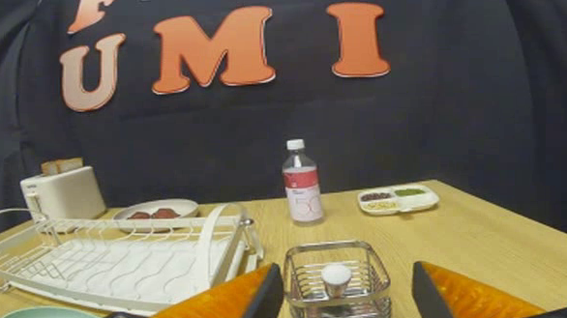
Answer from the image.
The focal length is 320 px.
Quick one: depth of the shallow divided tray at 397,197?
Depth: 59.8 cm.
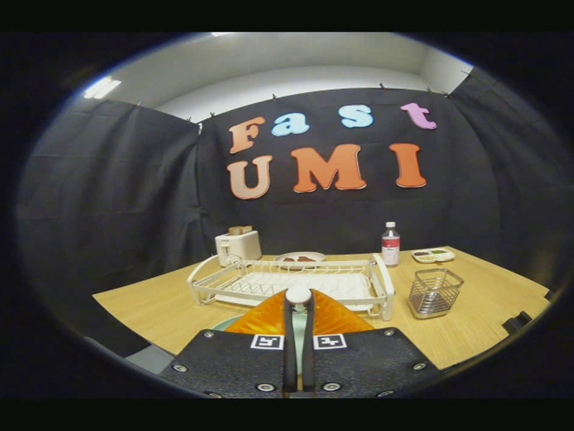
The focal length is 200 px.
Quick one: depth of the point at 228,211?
Depth: 108.3 cm.
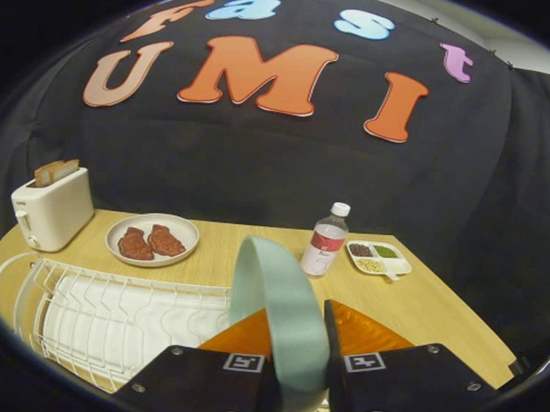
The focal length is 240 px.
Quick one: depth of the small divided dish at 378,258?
Depth: 51.6 cm.
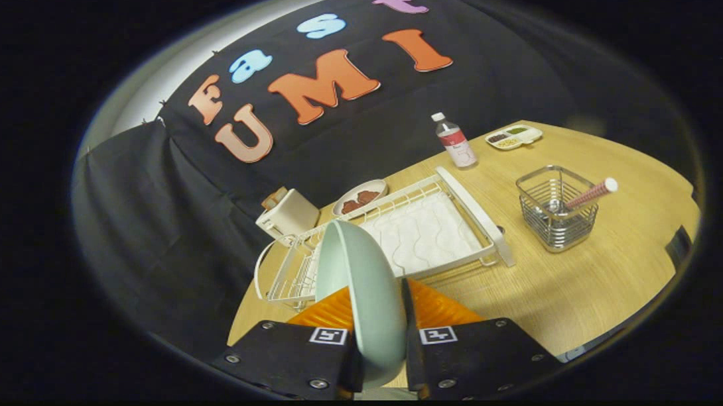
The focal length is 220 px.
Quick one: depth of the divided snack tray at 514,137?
Depth: 46.0 cm.
